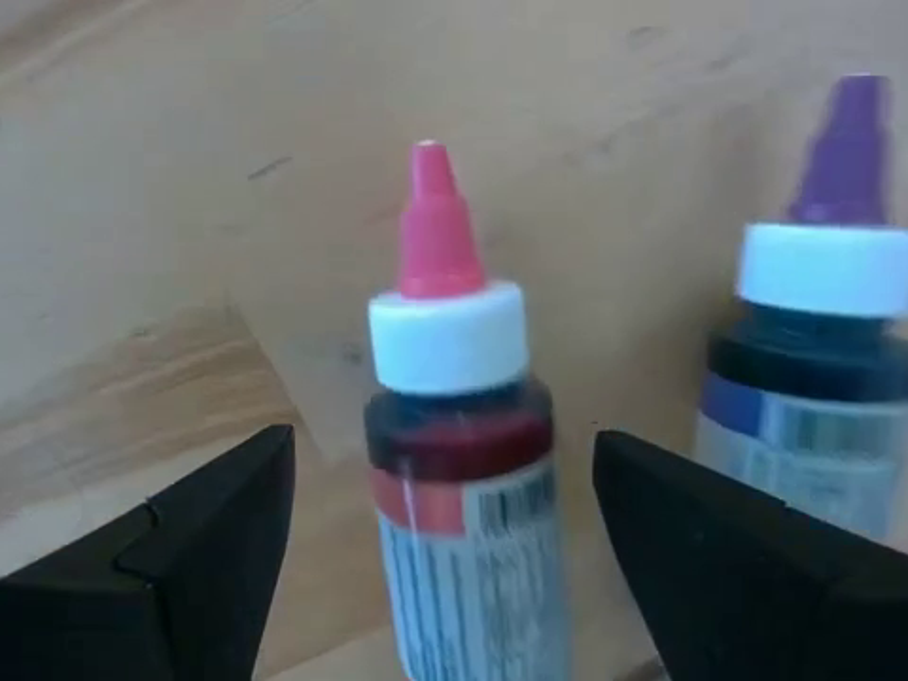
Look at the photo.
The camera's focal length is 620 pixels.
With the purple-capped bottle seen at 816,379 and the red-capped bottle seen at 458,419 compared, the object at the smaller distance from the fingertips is the red-capped bottle.
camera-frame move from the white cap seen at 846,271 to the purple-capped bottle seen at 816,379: 4 millimetres left, 18 millimetres down and 2 millimetres forward
